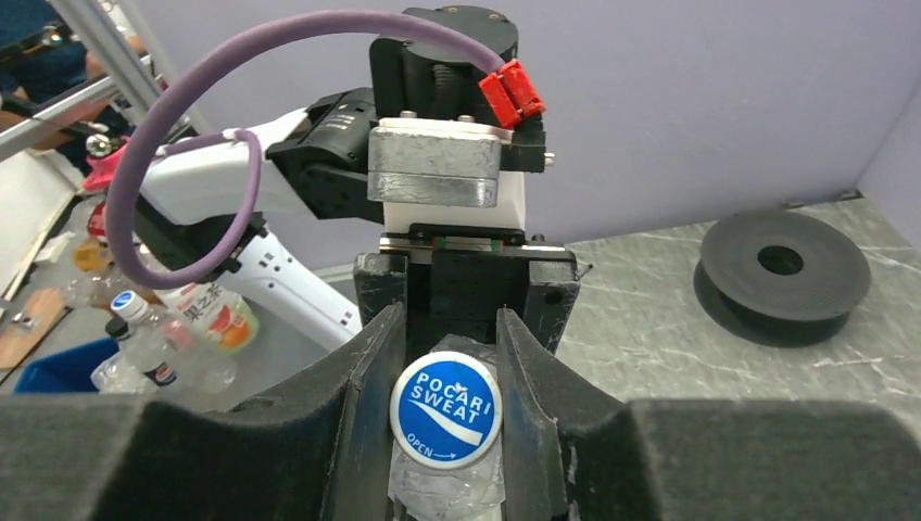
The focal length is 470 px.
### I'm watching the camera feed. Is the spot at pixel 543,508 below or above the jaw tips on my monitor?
Below

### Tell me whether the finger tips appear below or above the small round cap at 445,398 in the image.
Above

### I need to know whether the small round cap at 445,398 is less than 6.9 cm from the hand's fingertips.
Yes

